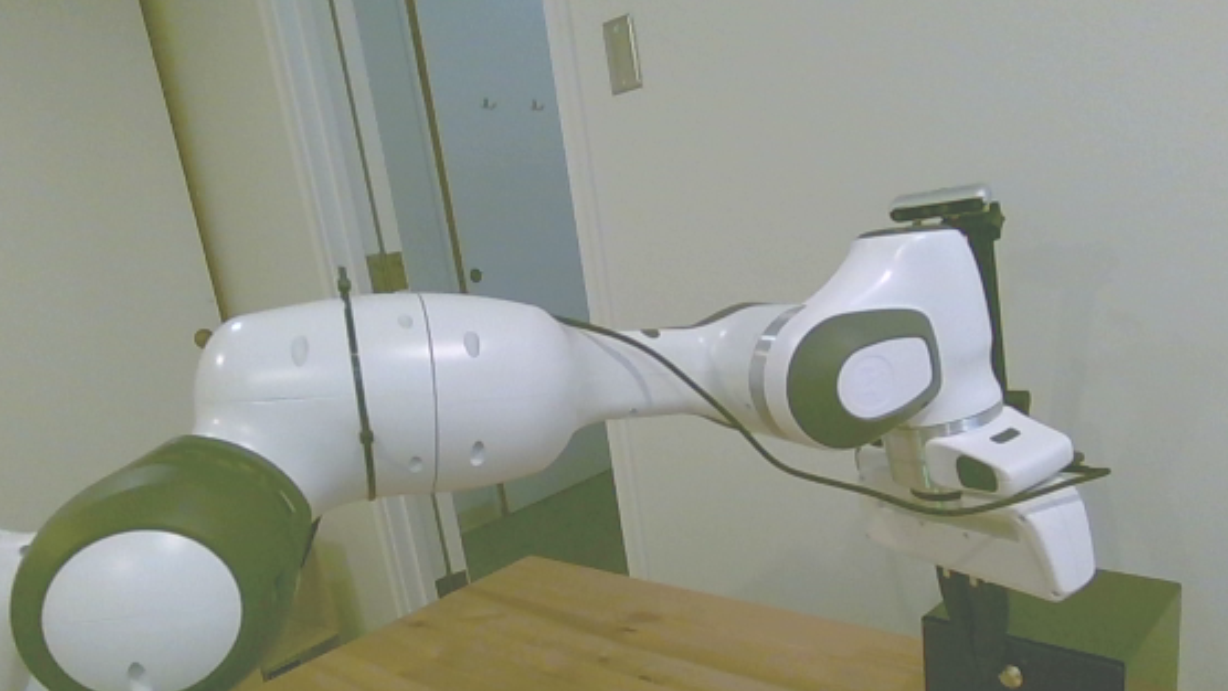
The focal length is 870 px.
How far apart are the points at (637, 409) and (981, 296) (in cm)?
24.0
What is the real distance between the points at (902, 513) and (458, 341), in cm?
39.0
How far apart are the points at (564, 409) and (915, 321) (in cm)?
22.7
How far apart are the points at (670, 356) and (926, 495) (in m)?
0.208
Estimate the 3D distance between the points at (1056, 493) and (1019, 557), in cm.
5.2
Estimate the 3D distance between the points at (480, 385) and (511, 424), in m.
0.026
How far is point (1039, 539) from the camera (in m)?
0.553
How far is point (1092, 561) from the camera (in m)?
0.564
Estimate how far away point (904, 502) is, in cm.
67.5
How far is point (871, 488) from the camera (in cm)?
70.3
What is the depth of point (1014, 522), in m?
0.578
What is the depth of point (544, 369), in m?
0.454
